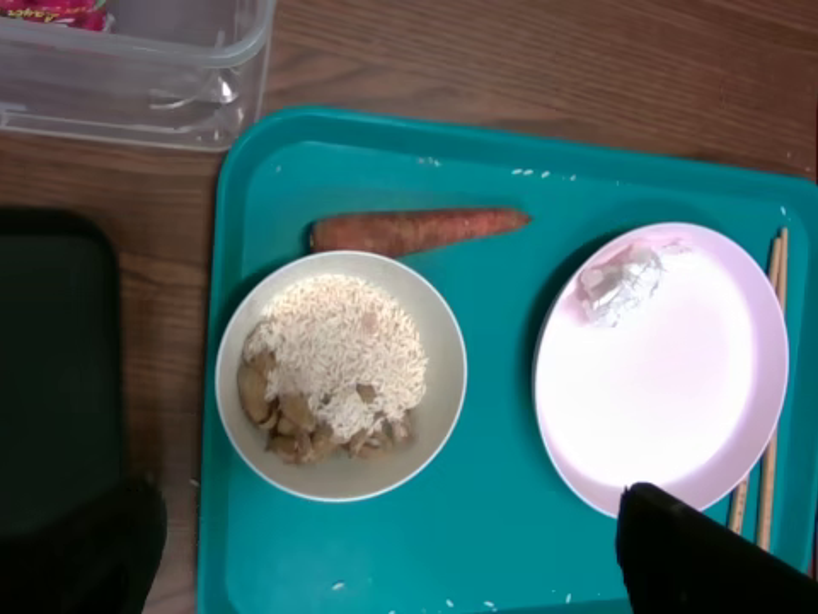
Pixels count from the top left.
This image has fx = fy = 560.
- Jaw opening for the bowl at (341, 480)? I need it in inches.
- 4.7 in
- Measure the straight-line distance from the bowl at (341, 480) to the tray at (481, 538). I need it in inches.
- 4.5 in
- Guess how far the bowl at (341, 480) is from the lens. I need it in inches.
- 10.8 in
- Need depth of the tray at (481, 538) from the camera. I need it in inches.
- 13.2 in
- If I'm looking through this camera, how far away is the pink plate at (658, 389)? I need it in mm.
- 358 mm
